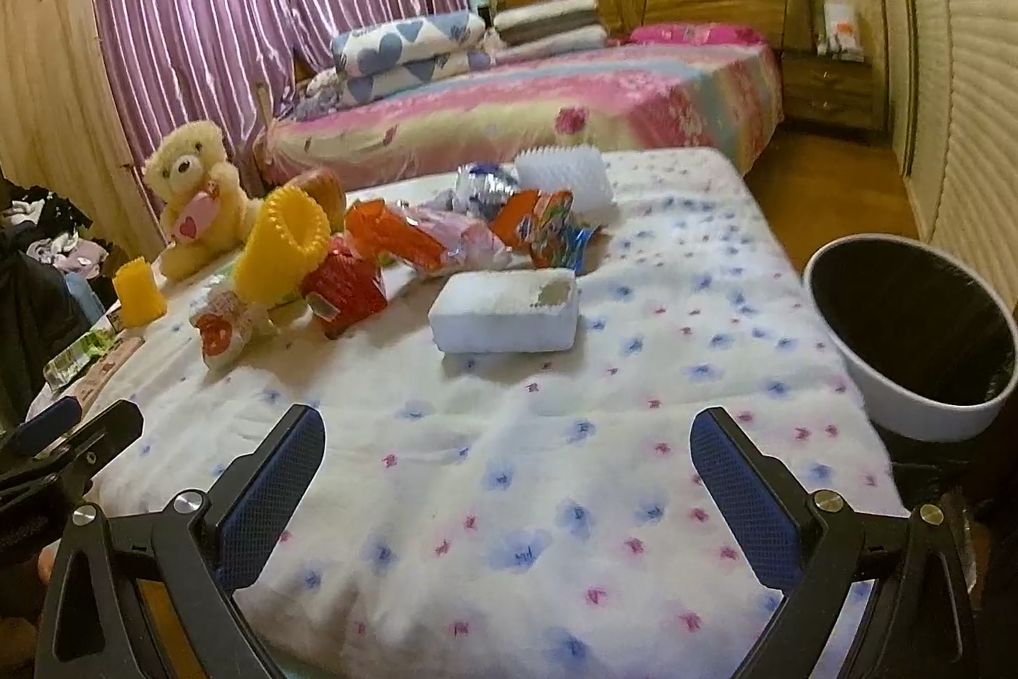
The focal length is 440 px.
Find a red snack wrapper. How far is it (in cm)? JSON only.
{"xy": [345, 292], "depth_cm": 27.3}
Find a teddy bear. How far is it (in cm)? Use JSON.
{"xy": [211, 216], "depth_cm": 44.0}
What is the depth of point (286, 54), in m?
1.991
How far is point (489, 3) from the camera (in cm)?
283.3
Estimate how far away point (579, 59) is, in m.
1.302
